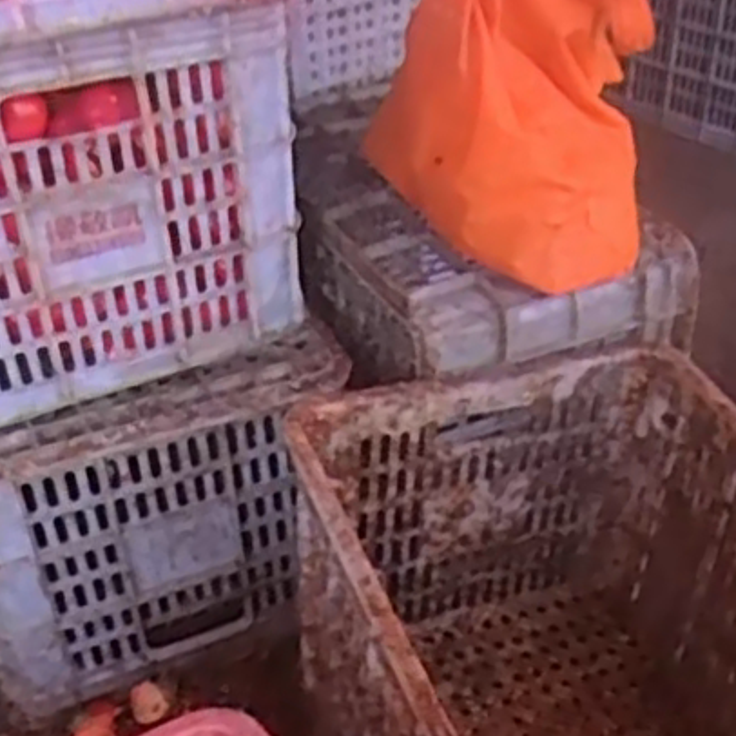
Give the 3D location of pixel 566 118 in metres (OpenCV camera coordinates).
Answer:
(0.159, -0.198, 0.893)

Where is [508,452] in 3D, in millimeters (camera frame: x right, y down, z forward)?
(122, 73, 950)

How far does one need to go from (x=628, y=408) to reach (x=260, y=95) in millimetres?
405

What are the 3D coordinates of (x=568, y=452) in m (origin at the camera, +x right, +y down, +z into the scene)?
(0.179, 0.075, 0.975)

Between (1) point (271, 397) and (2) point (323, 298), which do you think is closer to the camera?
(1) point (271, 397)

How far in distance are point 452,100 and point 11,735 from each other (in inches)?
26.13

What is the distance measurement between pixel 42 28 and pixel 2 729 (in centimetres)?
60.6

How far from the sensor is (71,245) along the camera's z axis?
0.843 m

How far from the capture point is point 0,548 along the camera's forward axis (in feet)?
2.900

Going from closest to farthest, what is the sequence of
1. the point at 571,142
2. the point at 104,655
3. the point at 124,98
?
1. the point at 124,98
2. the point at 571,142
3. the point at 104,655

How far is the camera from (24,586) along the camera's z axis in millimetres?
902

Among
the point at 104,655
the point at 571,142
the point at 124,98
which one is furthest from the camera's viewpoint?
the point at 104,655

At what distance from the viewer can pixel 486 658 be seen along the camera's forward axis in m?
1.013

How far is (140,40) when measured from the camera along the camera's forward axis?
78.8cm

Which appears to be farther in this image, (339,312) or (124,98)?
(339,312)

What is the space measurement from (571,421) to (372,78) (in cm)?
56.8

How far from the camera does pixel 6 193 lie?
798 mm

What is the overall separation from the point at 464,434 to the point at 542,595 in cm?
22.5

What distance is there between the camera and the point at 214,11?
2.602ft

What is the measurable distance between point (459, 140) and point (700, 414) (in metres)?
0.299

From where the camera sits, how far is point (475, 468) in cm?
94.4

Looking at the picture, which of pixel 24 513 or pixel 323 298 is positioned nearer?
pixel 24 513

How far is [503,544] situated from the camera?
39.79 inches
